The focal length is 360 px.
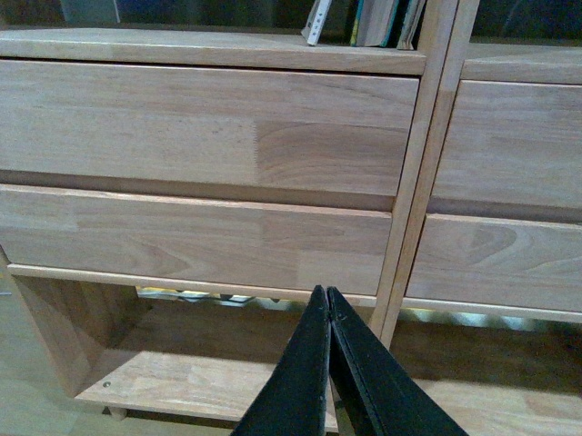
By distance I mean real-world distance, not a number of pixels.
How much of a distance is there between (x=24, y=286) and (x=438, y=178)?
2.071 feet

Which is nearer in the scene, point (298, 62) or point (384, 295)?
point (298, 62)

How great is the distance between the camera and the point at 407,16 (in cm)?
36.2

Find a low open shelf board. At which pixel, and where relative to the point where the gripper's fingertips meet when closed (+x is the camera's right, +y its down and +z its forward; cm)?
(183, 382), offset (-23.4, 31.4, 65.5)

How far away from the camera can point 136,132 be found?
1.320 feet

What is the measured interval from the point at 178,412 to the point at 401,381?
2.540 feet

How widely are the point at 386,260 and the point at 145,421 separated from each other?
0.647m

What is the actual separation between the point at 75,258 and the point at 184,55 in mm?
337

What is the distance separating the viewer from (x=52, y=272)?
1.752 ft

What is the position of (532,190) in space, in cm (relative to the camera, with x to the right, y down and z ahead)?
(26.9, -3.7, 40.0)

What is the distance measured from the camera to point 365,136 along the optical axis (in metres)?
0.382

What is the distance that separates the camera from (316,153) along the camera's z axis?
0.396m

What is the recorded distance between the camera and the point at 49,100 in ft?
1.289

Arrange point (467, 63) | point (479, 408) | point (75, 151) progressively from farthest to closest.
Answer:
point (479, 408)
point (75, 151)
point (467, 63)

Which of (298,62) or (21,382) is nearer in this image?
(298,62)

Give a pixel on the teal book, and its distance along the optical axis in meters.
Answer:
(381,22), 0.373 meters

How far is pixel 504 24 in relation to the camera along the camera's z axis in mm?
619

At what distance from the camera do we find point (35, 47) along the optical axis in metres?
0.368

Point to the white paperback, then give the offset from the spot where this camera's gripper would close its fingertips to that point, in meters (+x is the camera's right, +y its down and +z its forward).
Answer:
[317,22], offset (0.019, -0.225, 0.263)

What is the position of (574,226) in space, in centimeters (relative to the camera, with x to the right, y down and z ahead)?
(33.3, 0.4, 42.2)
